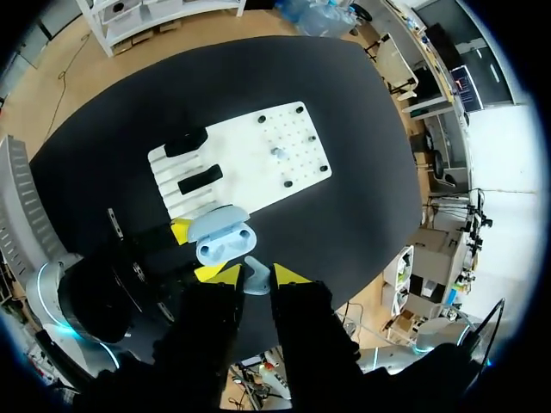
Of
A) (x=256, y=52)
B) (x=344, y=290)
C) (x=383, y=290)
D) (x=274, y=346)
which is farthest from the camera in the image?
(x=383, y=290)

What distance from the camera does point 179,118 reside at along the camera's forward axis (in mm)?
259

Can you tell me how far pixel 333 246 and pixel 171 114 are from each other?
15.77 inches

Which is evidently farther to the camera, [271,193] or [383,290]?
[383,290]

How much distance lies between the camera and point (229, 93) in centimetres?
28.0

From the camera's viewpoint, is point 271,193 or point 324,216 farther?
point 324,216

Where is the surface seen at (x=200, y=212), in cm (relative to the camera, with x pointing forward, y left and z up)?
(27.2, 10.0, -1.9)

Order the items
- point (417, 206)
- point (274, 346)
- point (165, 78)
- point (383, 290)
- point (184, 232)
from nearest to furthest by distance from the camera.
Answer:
point (184, 232)
point (165, 78)
point (274, 346)
point (417, 206)
point (383, 290)

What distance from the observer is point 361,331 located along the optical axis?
1.347 m

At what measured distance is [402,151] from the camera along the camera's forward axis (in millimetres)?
423

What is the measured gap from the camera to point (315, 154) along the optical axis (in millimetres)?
324

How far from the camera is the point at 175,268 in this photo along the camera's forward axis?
26.8 centimetres

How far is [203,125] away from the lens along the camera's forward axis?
0.272 m

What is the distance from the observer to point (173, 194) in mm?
258

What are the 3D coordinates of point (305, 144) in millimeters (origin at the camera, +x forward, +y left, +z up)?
(318, -75, 102)

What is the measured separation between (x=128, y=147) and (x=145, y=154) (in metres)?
0.039

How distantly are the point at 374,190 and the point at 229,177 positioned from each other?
1.116 ft

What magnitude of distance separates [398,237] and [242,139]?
50.1cm

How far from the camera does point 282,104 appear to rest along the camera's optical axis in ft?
1.013

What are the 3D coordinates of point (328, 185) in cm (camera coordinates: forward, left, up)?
(34.3, -12.6, 3.0)

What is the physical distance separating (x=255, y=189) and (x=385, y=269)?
172.4 cm

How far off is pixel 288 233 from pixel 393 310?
184.3 centimetres

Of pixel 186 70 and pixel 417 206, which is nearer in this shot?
pixel 186 70
